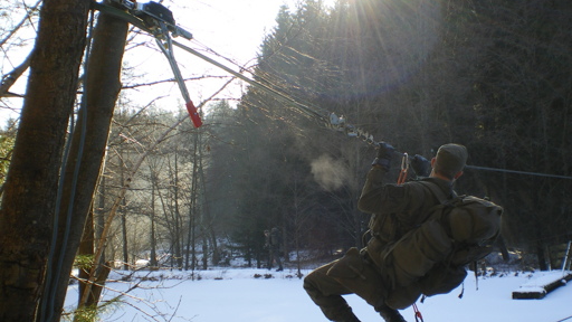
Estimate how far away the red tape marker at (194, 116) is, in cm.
235.5
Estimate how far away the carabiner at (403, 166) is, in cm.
380.5
